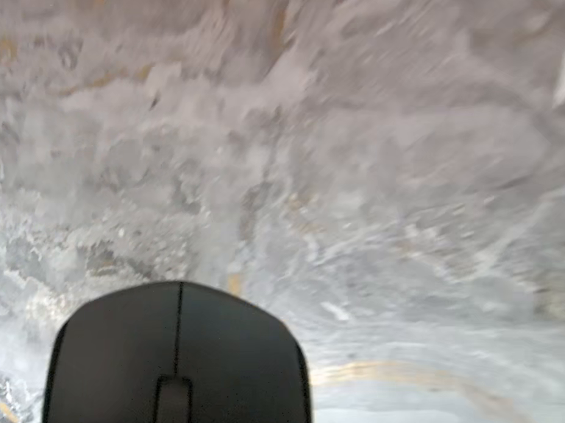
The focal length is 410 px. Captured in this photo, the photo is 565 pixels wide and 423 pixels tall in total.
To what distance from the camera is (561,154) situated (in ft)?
0.586

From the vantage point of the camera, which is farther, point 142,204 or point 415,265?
point 415,265

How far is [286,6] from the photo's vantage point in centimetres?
14.2

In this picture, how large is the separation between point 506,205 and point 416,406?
79 mm

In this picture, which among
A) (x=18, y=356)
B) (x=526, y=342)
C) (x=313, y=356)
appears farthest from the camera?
(x=526, y=342)

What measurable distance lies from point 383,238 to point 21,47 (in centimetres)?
14.0

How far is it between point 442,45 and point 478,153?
0.124 feet

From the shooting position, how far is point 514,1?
165mm

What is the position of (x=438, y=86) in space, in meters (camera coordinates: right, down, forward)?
(0.050, -0.040, 0.162)

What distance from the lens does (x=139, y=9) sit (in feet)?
0.421

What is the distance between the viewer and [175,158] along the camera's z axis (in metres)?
0.138

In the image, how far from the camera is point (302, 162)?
0.497ft

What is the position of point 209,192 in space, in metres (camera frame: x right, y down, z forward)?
(-0.026, -0.006, 0.143)

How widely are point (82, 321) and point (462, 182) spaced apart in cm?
14.3

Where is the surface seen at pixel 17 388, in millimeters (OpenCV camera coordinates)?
(-97, 62, 131)

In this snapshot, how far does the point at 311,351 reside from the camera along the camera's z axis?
16.3cm

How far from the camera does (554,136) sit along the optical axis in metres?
0.177

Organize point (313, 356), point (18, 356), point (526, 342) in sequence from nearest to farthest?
point (18, 356) → point (313, 356) → point (526, 342)

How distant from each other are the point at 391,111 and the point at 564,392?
0.129 metres

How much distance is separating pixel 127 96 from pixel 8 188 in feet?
0.166

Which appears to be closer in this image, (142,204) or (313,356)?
(142,204)

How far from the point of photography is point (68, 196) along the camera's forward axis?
12.9 cm

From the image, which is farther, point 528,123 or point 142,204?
point 528,123
